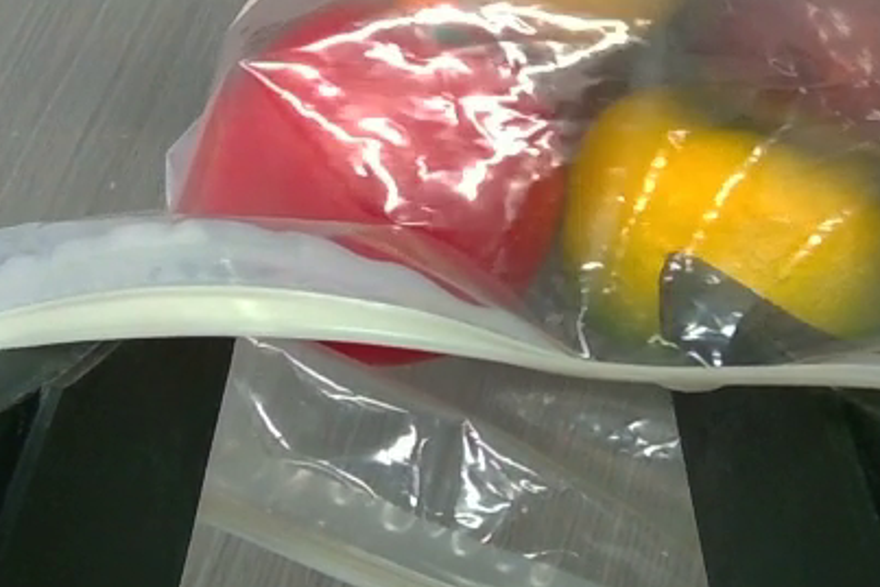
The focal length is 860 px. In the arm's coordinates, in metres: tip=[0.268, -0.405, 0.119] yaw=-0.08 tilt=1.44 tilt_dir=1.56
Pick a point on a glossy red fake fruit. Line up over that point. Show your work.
Glossy red fake fruit: at (383, 116)
Where the gripper would land: (608, 405)
Offset right in the picture: about 0.008 m, ignoring height (the point only appears left of the landing spot because of the viewpoint)
Offset up in the picture: about 0.007 m
Picture right, in the arm's axes = (cos(yaw), sin(yaw)) = (cos(-0.08), sin(-0.08)) = (0.997, -0.080)
Picture up, in the arm's axes = (-sin(yaw), cos(yaw)) = (0.080, 0.997)
Move = offset right * picture right + offset up * picture up = 0.008 * (0.997, -0.080) + 0.007 * (0.080, 0.997) = (0.009, 0.006) m
Goal = tip + move = (0.268, -0.405) + (0.009, 0.006) = (0.277, -0.399) m
Length of the move = sqrt(0.009^2 + 0.006^2) = 0.011 m
Lined up to begin with (within 0.02 m)? 0.011 < 0.02, so yes
